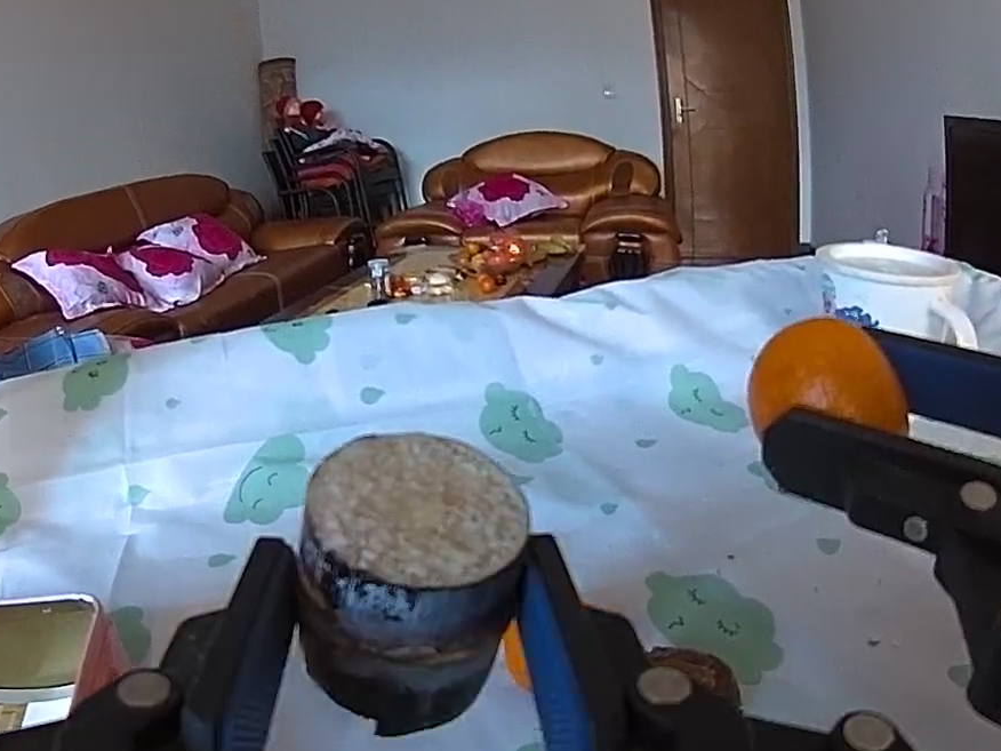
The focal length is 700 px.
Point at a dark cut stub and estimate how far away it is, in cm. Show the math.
Location: (414, 527)
Edge pixels: (301, 569), (517, 601)
Apparent size = √((517 − 301)² + (601 − 569)²) = 218 px
Real size ≈ 3.3 cm
Distance from the camera = focal length × real size / apparent size = 700 × 3.3 / 218 = 10.6 cm
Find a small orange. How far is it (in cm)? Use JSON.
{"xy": [826, 367], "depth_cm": 12.5}
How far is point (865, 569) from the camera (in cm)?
23.6
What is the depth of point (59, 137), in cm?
282.5
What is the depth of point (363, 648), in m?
0.100
